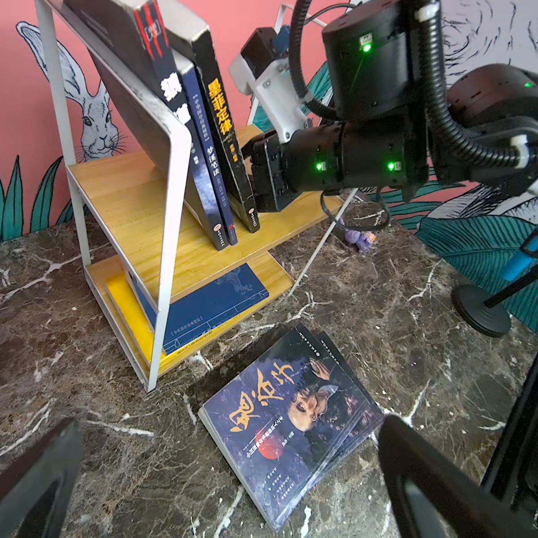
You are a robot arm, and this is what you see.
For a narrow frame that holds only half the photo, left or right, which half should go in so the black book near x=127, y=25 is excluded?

right

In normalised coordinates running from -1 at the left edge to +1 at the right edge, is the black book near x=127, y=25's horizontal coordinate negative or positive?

negative

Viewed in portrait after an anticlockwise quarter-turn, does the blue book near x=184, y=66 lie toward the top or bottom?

bottom

